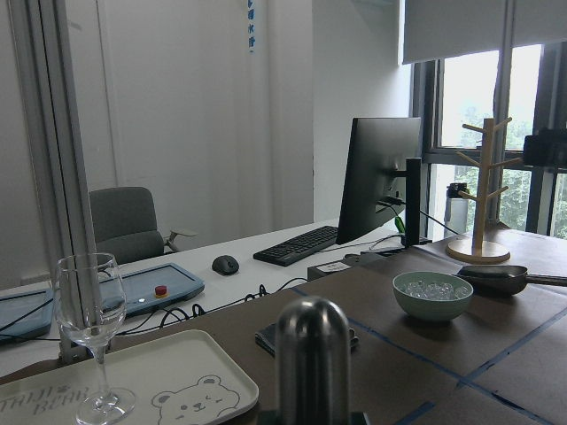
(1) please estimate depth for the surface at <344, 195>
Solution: 1012 mm.
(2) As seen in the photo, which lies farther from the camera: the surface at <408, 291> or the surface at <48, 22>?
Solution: The surface at <408, 291>.
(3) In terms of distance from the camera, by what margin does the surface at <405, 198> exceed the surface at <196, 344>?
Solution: 641 mm.
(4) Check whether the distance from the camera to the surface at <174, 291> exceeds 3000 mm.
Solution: No.
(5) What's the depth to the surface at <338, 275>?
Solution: 941 mm.
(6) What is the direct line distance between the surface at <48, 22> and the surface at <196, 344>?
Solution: 503 mm.
